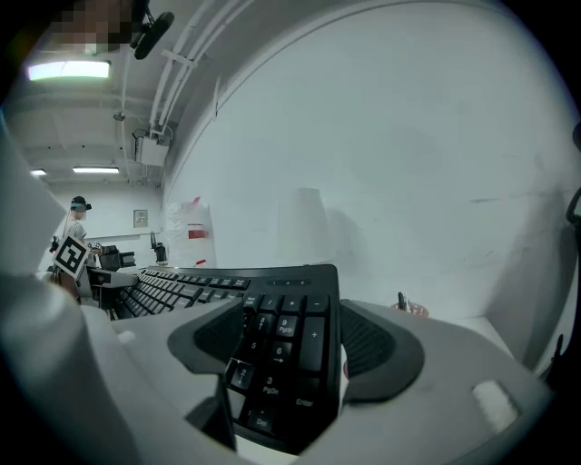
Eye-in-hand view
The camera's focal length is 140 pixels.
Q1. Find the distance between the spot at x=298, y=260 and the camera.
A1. It's about 29.9 centimeters away.

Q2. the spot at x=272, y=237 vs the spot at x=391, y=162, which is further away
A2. My answer is the spot at x=272, y=237.

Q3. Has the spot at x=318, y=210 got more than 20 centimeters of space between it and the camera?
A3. yes

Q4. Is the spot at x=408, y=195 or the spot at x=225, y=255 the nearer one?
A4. The spot at x=408, y=195, it seems.

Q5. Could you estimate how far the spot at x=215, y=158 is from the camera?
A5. I'd say 88.3 centimeters.

